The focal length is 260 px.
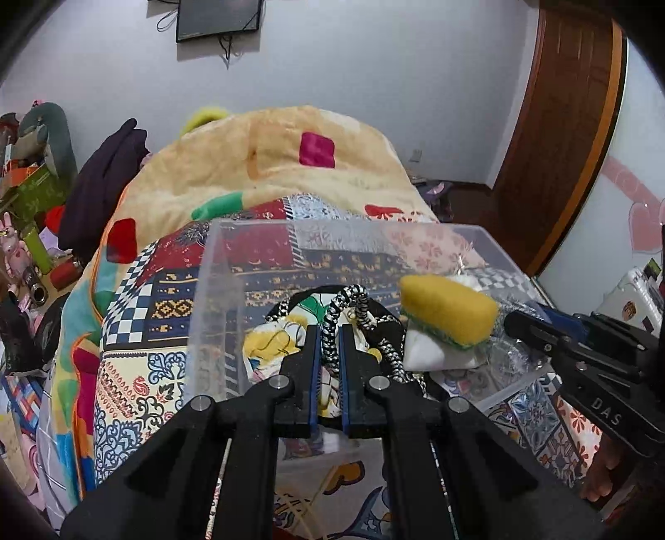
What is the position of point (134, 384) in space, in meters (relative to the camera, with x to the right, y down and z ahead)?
(-0.152, 0.089, 0.136)

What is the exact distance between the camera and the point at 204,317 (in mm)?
115

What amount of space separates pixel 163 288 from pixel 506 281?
1.066 feet

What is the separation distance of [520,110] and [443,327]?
222.6cm

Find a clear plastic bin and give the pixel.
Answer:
(216, 266)

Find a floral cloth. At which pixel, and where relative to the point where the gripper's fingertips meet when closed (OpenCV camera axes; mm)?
(270, 341), offset (-36, 7, 10)

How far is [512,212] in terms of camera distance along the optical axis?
5.494ft

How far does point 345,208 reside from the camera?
449 millimetres

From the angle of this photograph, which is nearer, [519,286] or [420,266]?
[519,286]

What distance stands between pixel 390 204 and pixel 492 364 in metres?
0.42

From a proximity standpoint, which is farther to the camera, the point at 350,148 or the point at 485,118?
the point at 485,118

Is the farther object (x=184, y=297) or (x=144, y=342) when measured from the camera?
(x=184, y=297)

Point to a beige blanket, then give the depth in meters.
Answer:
(291, 166), 0.503 meters

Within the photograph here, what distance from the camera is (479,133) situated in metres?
1.51

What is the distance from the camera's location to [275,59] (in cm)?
91.7

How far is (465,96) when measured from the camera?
1266 millimetres

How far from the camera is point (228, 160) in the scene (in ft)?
1.56

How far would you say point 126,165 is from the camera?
45.9 centimetres

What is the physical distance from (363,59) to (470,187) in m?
1.42

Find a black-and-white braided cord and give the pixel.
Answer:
(353, 303)

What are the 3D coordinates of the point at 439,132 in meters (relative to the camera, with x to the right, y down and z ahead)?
(0.729, -0.929, 1.456)

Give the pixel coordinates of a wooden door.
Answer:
(561,137)

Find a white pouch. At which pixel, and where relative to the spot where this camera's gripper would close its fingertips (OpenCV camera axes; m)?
[428, 353], offset (0.061, 0.019, 0.018)
